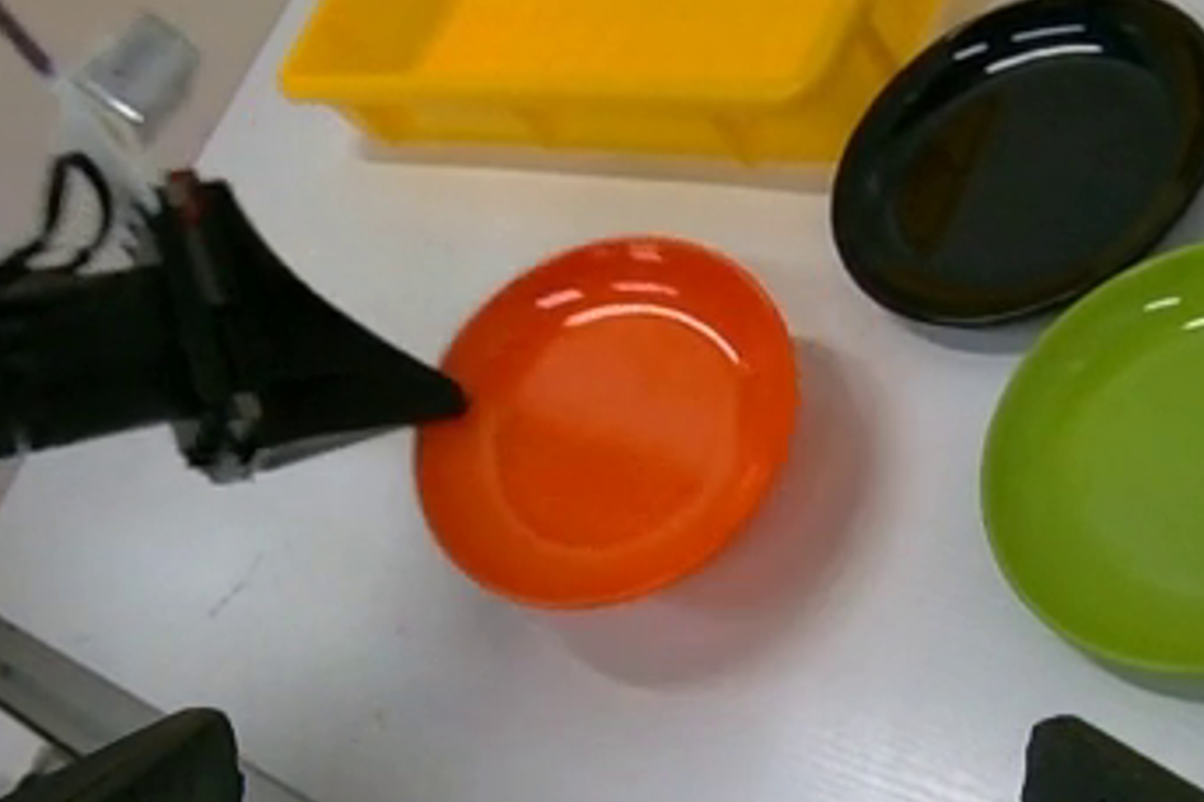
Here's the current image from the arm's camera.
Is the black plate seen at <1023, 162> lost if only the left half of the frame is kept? yes
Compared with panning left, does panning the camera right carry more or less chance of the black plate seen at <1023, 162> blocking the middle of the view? more
